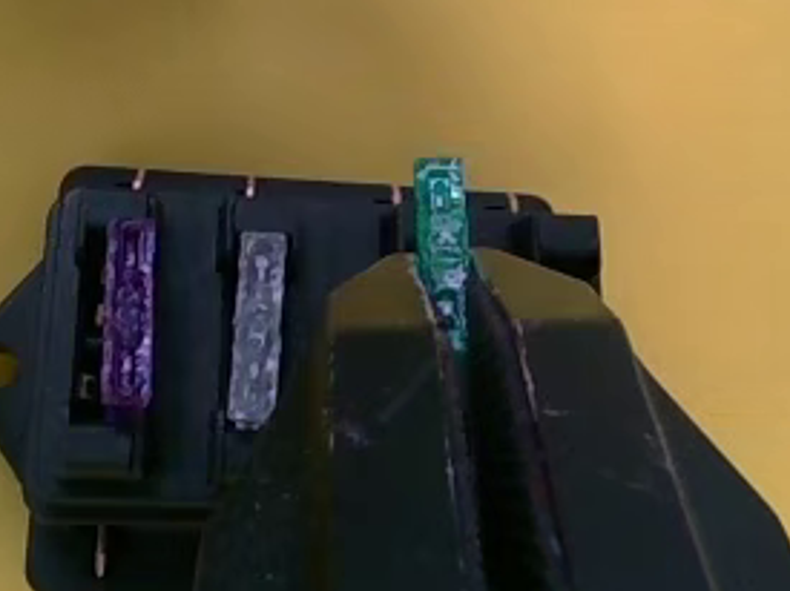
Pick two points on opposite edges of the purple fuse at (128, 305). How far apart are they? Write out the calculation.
Physical size: about 2.2 cm
Edges: (125, 408), (131, 219)
Apparent size = sqrt((131 - 125)^2 + (408 - 219)^2) = 189 px
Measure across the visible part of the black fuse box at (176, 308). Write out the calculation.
Physical size: about 5.0 cm
Edges: (29, 537), (261, 178)
Apparent size = sqrt((261 - 29)^2 + (537 - 178)^2) = 427 px
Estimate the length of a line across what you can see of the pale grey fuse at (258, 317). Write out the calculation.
Physical size: about 2.2 cm
Edges: (250, 429), (265, 234)
Apparent size = sqrt((265 - 250)^2 + (429 - 234)^2) = 196 px
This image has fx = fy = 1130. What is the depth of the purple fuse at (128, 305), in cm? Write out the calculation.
Distance from the camera = focal length * physical size / apparent size = 1130 * 2.2 / 189 = 13.2 cm
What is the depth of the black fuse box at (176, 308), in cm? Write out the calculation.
Distance from the camera = focal length * physical size / apparent size = 1130 * 5.0 / 427 = 13.2 cm
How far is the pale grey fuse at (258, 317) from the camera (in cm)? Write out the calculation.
Distance from the camera = focal length * physical size / apparent size = 1130 * 2.2 / 196 = 12.7 cm
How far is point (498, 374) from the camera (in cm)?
7.7
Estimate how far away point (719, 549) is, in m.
0.065
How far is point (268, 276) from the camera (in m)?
0.129
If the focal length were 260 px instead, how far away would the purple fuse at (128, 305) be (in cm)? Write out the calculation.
Distance from the camera = focal length * physical size / apparent size = 260 * 2.2 / 189 = 3.0 cm
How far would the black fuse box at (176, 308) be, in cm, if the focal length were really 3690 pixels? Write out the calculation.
Distance from the camera = focal length * physical size / apparent size = 3690 * 5.0 / 427 = 43.2 cm
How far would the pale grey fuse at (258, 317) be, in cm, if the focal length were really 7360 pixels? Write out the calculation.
Distance from the camera = focal length * physical size / apparent size = 7360 * 2.2 / 196 = 82.6 cm
